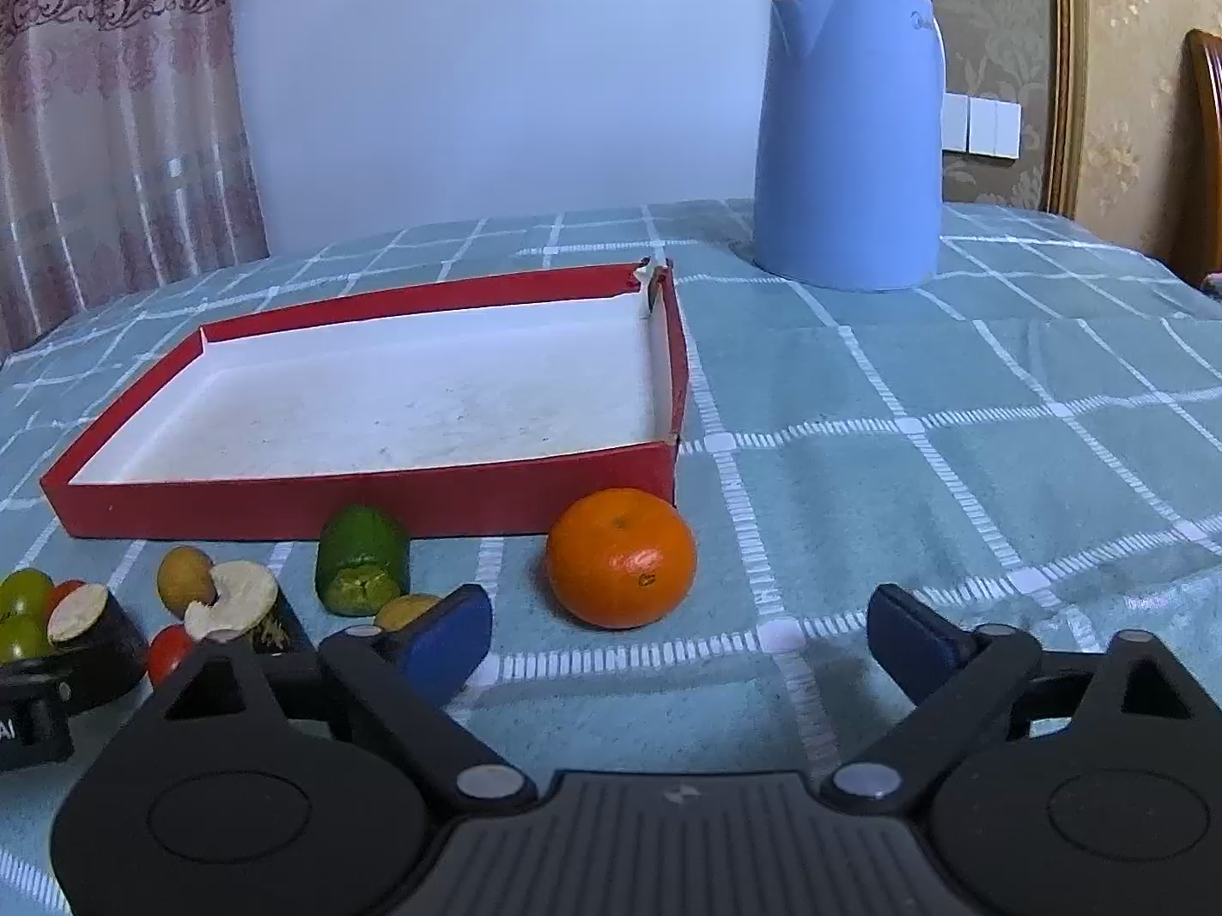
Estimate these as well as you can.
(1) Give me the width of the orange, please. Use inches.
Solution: 1.7
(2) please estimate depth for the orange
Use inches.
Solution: 7.0
